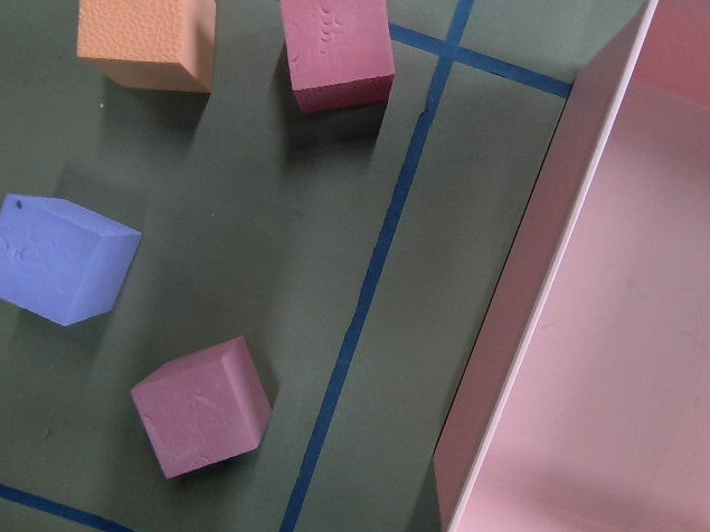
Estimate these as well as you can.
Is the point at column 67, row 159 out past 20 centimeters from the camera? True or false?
true

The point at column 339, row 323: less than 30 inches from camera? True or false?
true

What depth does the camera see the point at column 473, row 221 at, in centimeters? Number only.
35.8

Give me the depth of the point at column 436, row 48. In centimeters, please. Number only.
35.0

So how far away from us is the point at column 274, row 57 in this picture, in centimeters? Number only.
35.1

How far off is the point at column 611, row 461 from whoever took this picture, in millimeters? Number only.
369

